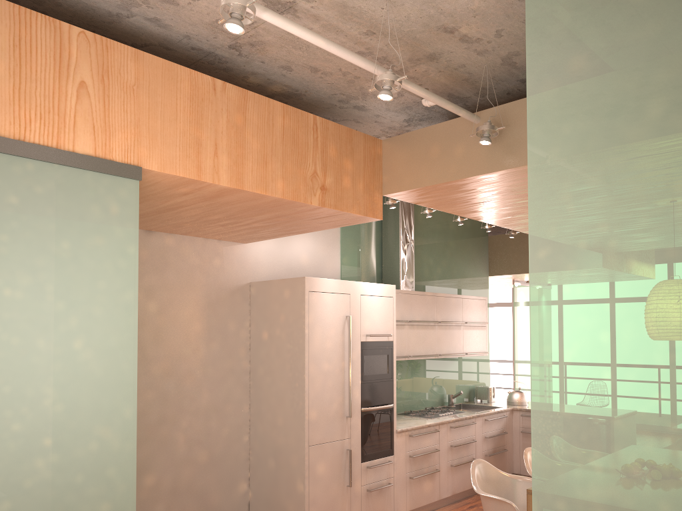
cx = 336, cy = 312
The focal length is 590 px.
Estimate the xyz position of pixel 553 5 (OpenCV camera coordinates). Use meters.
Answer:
(0.83, -1.17, 2.24)

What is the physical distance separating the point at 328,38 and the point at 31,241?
184 centimetres

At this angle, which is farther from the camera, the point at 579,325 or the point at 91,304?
the point at 91,304

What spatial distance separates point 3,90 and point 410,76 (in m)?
2.26

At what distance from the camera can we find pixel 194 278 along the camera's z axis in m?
4.86

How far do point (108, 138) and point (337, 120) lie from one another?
2.06 metres

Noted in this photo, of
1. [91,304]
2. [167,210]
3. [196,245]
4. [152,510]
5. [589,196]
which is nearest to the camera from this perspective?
[589,196]

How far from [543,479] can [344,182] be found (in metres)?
2.35

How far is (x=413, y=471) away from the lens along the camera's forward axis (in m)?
5.78

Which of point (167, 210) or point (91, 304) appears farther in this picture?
point (167, 210)

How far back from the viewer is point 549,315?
2222 mm

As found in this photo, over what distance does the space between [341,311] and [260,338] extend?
748 millimetres

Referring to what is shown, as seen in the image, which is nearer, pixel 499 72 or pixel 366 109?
pixel 499 72

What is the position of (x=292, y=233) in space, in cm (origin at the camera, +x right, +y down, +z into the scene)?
(-35, -64, 471)

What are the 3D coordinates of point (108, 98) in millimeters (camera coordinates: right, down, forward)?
(-1059, -995, 2734)

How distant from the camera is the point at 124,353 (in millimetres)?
2755

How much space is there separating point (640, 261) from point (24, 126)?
2.47 metres

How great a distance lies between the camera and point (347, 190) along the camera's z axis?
390cm

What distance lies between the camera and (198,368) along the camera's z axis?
16.0 feet

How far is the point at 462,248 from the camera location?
783 cm

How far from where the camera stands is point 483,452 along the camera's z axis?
6.73 metres

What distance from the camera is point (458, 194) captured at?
13.6ft

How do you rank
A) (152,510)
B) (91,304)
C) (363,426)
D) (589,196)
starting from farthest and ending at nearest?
(363,426), (152,510), (91,304), (589,196)
